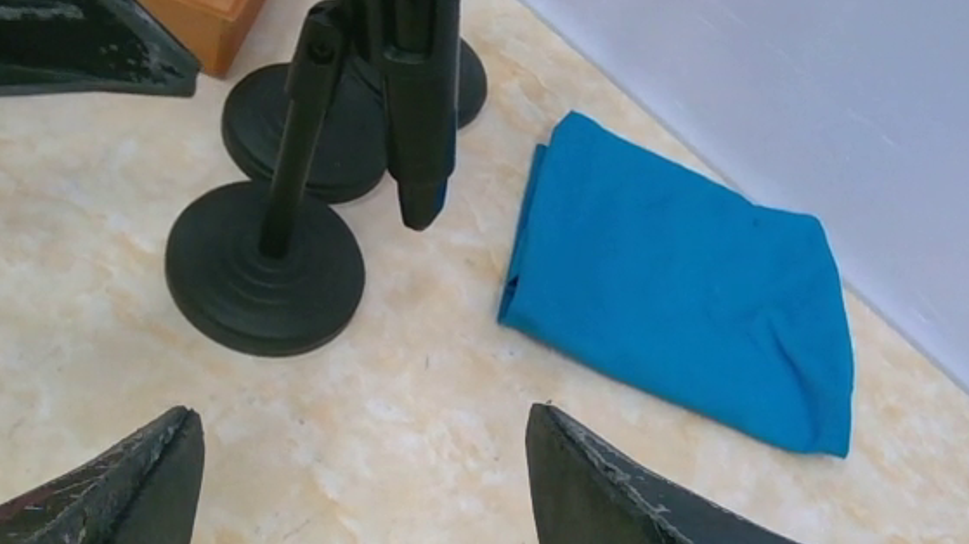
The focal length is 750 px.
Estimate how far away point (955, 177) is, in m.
0.54
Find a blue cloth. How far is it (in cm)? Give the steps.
Location: (673, 281)
Opposite edges: (523, 213), (854, 360)
Size in the image = sqrt((854 - 523)^2 + (360 - 213)^2) = 362 px
Real size ≈ 24.0 cm
Depth = focal length * real size / size in the image = 750 * 24.0 / 362 = 49.7 cm
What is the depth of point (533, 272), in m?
0.46
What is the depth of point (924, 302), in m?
0.59
